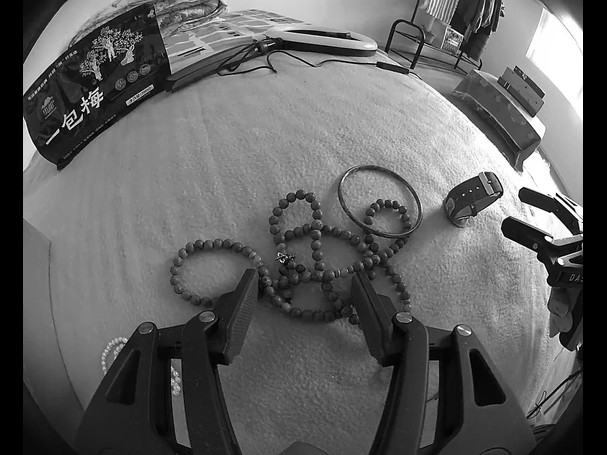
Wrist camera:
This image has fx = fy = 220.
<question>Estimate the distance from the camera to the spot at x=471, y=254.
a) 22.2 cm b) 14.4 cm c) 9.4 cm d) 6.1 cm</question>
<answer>b) 14.4 cm</answer>
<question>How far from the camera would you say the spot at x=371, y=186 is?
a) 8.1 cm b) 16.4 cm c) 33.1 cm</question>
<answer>b) 16.4 cm</answer>
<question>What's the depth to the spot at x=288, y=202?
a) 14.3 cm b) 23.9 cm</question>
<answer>a) 14.3 cm</answer>
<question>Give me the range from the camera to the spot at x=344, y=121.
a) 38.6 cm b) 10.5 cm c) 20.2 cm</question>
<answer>c) 20.2 cm</answer>
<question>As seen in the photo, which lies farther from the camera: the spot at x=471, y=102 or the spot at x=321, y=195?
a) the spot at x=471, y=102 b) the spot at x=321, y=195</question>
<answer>a) the spot at x=471, y=102</answer>
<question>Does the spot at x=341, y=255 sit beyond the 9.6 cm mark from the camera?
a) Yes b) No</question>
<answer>a) Yes</answer>
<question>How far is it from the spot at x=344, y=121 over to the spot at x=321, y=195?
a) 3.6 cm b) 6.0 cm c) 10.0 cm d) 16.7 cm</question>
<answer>c) 10.0 cm</answer>
